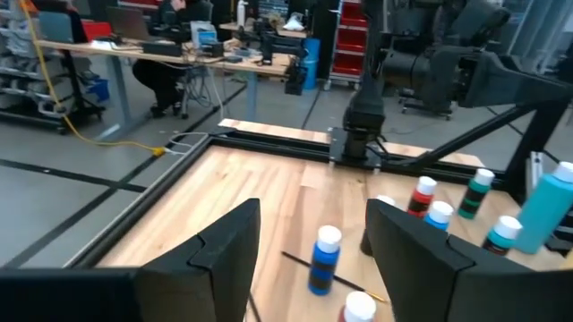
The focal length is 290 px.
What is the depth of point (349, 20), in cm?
389.3
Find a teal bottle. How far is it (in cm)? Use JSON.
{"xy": [546, 208], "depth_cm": 45.5}
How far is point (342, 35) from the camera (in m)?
4.004
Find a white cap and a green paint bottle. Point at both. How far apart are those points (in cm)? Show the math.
White cap: pixel (361, 304), depth ~ 27.4 cm
Green paint bottle: pixel (480, 183), depth ~ 53.7 cm
Difference across the image ~ 30.4 cm
Depth difference = 53.7 - 27.4 = 26.3 cm
Straight-line distance = sqrt(difference across the image**2 + depth difference**2) = sqrt(30.4**2 + 26.3**2) = 40.2 cm
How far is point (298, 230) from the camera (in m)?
0.499
